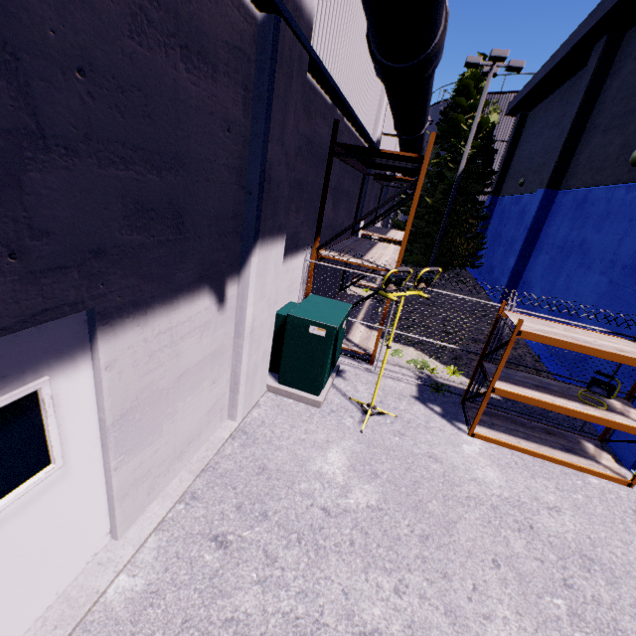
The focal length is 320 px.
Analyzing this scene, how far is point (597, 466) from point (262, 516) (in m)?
5.61

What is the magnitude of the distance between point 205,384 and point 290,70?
3789mm

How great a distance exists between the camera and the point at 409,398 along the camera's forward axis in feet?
21.1

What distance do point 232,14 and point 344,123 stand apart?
4.62 metres

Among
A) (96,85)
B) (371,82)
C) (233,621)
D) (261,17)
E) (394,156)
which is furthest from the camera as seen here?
(371,82)

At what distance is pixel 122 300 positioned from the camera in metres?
2.42

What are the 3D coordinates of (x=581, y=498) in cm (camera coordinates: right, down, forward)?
(395, 270, 477)

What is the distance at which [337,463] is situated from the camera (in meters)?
4.58

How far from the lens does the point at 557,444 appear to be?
5719mm

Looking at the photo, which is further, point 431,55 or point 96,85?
point 431,55

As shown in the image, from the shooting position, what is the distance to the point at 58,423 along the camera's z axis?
2.26m

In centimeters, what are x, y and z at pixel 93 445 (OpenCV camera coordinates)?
(-185, 105, 263)

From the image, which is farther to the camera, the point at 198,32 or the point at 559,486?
the point at 559,486

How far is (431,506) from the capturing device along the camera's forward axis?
419 cm

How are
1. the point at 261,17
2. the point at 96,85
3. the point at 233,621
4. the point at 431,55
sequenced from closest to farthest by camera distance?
the point at 96,85 < the point at 233,621 < the point at 261,17 < the point at 431,55

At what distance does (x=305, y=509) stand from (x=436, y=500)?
5.95ft

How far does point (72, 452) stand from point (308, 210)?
16.7 feet

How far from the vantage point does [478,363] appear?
6.17 metres

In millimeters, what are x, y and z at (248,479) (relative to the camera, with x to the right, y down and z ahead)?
(-889, 2079, 4094)

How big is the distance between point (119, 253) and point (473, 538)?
4.85 meters

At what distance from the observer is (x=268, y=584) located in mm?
3072

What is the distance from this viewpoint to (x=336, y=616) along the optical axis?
9.62 ft

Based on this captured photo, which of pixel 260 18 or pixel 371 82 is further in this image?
pixel 371 82
